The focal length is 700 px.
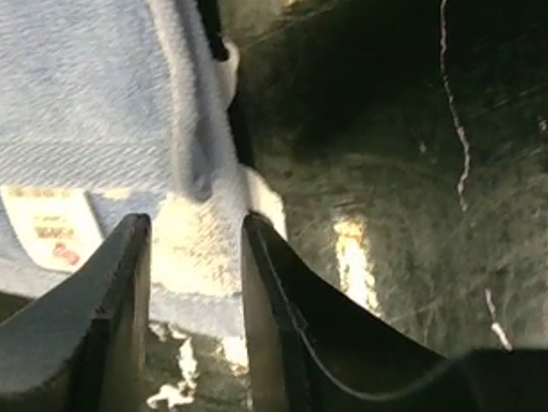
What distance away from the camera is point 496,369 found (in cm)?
3.6

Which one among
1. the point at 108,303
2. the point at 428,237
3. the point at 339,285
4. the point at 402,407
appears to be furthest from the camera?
the point at 339,285

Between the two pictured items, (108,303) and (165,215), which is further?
(165,215)

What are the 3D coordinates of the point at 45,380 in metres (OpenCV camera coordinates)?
(-0.021, 0.016, 0.063)

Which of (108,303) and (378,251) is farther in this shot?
(378,251)

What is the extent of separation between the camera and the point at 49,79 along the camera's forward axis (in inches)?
6.55

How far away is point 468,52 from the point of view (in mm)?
125

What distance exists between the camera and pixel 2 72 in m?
0.170

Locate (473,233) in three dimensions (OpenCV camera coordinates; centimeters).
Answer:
(4.1, 0.5, 15.0)

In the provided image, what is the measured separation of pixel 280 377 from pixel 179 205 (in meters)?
0.098

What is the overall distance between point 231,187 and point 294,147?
0.067 feet

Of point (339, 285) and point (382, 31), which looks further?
point (339, 285)

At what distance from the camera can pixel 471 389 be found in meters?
0.036

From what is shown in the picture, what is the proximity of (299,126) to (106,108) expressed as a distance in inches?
1.92

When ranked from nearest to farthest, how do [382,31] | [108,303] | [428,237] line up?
[108,303] → [382,31] → [428,237]

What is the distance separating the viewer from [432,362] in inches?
3.10

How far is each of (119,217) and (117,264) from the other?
0.076 meters

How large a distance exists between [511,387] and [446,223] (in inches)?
4.67

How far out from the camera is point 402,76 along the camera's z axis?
0.132 meters

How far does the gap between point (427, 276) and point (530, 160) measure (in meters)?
0.040

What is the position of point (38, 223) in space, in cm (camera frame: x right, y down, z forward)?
(-6.9, 0.5, 20.1)

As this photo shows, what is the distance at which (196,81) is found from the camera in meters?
0.147

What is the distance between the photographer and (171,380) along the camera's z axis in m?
0.236
